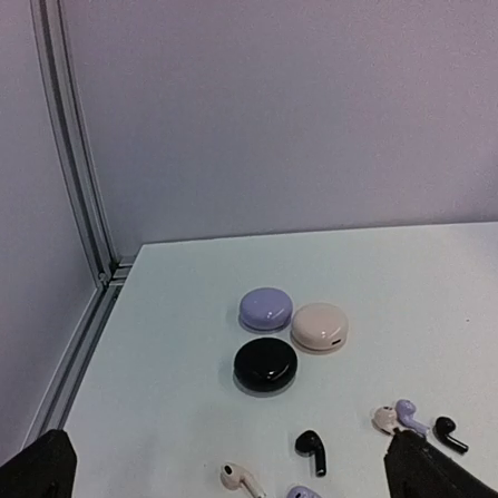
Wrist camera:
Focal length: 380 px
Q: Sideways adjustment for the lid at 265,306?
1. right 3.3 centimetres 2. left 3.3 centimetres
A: 1
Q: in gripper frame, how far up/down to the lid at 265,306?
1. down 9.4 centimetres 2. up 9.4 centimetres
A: 1
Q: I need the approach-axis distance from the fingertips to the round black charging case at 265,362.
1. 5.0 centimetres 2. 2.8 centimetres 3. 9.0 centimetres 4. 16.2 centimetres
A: 4
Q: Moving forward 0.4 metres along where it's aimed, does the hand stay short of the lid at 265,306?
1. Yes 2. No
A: 2
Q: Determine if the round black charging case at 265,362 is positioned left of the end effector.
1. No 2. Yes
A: 1
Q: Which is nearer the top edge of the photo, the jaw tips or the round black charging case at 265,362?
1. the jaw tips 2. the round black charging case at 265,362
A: 2
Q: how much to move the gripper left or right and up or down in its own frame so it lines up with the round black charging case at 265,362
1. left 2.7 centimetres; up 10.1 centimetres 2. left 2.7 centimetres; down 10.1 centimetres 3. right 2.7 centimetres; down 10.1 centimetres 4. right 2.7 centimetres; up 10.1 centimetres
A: 3
